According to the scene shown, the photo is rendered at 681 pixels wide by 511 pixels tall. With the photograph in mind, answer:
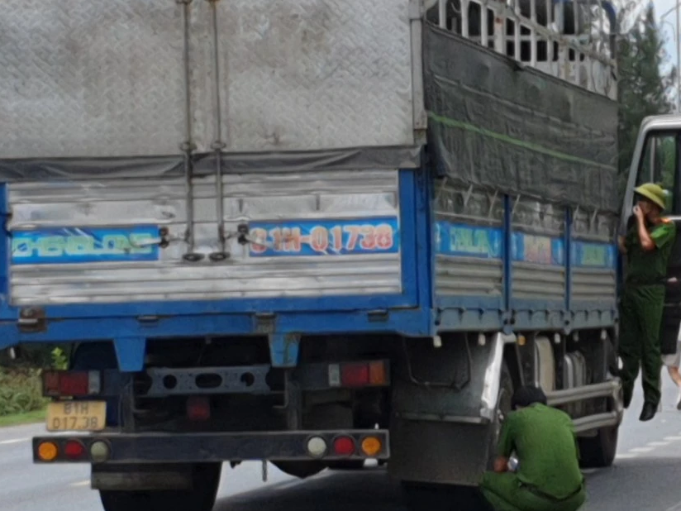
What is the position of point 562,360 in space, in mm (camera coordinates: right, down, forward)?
(1731, 818, 17714)

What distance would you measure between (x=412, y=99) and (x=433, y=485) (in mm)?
3144

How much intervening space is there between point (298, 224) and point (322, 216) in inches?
6.2

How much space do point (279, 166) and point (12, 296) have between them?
1841 mm

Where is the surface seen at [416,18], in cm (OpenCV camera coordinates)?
(45, -142, 1362)

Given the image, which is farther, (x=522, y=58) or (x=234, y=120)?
(x=522, y=58)

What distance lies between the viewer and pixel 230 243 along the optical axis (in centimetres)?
1387

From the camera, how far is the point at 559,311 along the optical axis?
17.1 m

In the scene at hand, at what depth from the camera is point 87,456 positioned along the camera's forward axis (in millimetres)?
14245

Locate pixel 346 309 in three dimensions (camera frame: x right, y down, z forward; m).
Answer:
(0.04, 0.32, 13.71)

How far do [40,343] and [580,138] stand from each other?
18.4ft

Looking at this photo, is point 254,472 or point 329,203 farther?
point 254,472

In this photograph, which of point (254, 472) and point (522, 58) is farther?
point (254, 472)

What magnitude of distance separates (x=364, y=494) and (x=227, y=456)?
435cm

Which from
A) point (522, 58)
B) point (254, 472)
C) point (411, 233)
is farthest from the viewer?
point (254, 472)

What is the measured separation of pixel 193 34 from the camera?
13986 mm

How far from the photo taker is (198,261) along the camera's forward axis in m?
13.9

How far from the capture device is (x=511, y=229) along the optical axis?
51.7 ft

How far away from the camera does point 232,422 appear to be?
47.2 ft

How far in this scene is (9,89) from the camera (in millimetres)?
14249

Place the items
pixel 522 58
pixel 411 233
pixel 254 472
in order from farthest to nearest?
pixel 254 472, pixel 522 58, pixel 411 233

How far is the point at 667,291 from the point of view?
21.2 meters

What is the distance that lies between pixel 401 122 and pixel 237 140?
1029 mm
